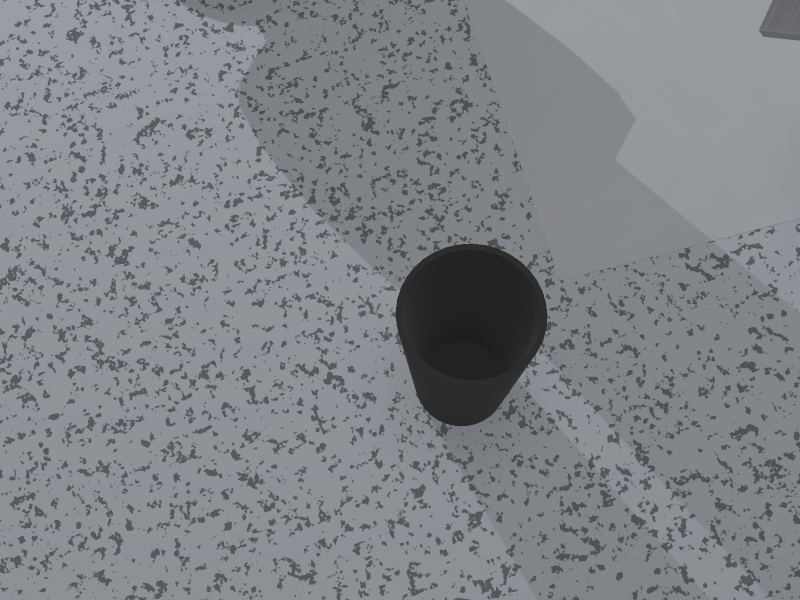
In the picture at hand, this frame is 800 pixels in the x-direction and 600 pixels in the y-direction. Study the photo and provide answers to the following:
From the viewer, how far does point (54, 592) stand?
684 millimetres

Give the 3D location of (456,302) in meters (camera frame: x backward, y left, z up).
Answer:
(-0.682, -0.028, -0.001)

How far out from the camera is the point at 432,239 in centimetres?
75.1

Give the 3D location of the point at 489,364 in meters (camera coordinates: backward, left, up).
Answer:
(-0.722, -0.048, -0.034)

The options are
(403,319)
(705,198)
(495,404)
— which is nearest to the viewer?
(403,319)

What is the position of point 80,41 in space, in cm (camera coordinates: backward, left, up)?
(-79.3, 18.7, 15.1)

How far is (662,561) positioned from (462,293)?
0.562ft

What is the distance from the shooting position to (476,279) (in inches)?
25.93

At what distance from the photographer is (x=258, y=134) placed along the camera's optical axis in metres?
0.772

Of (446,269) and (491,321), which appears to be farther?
(491,321)

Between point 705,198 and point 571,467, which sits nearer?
point 571,467

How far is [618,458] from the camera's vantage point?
709mm

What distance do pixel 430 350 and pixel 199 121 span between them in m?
0.192

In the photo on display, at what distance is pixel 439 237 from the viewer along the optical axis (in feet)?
2.464

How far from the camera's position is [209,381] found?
722mm

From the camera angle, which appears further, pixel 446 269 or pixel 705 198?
pixel 705 198

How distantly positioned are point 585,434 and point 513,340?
72 millimetres

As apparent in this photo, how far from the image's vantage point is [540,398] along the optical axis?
720mm

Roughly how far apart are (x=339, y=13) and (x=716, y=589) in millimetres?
388

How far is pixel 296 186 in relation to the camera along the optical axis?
761 mm

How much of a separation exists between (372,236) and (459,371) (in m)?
0.092

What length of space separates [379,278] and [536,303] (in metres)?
0.138

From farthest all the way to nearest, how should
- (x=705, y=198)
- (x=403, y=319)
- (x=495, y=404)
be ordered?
1. (x=705, y=198)
2. (x=495, y=404)
3. (x=403, y=319)
